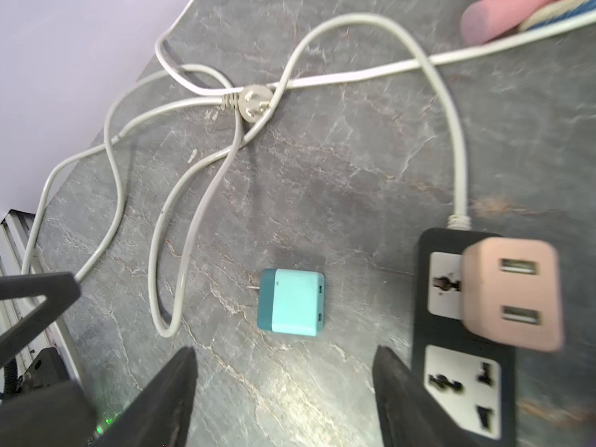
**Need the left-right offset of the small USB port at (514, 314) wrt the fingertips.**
9.5 centimetres to the right

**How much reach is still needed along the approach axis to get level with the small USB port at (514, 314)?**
Approximately 1.9 centimetres

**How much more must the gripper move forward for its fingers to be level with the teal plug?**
Approximately 9.0 centimetres

